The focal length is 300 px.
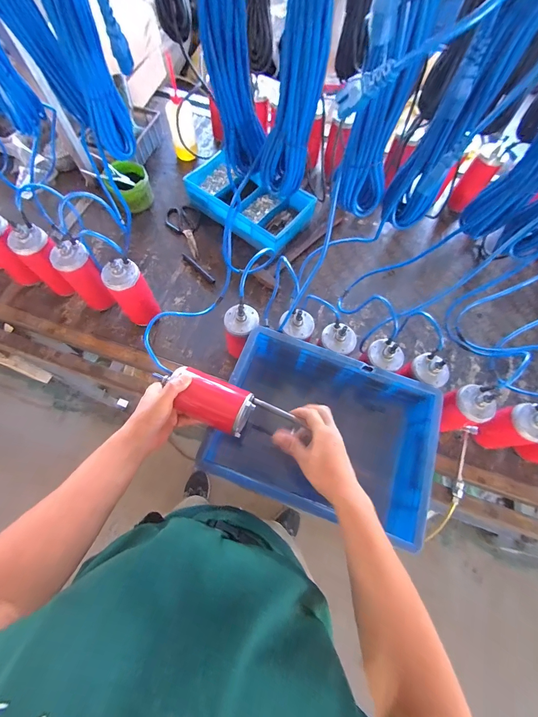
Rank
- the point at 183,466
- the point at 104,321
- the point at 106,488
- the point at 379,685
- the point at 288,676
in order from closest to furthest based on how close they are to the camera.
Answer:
the point at 288,676
the point at 379,685
the point at 106,488
the point at 104,321
the point at 183,466

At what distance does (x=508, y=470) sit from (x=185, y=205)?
110.6 cm

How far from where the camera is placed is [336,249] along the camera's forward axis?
86.2 cm

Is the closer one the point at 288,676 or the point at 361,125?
the point at 288,676

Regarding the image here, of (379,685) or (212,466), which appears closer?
(379,685)

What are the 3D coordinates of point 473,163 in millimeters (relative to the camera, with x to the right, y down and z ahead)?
(574, -549, 835)

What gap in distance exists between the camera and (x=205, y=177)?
0.881 metres

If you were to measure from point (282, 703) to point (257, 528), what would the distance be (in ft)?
0.961

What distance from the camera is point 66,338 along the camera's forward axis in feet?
2.441

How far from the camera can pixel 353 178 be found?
0.430 metres

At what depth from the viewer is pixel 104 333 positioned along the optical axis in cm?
74.9

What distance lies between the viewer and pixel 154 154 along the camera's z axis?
974 mm

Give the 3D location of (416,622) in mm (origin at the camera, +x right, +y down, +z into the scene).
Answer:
(165, 296, 332)

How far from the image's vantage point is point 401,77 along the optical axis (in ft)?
1.027

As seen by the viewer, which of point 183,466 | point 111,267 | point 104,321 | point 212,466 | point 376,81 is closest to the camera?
point 376,81

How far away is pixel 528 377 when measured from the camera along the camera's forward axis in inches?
30.59

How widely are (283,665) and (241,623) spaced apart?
1.71 inches

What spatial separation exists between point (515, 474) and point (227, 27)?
94.3 centimetres

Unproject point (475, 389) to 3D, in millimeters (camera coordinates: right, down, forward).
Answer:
(406, 60, 583)

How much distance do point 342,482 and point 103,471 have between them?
1.135 ft

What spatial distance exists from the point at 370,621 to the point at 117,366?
4.301 ft

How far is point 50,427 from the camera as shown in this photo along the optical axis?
141.7cm

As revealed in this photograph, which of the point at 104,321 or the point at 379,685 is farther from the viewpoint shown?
the point at 104,321
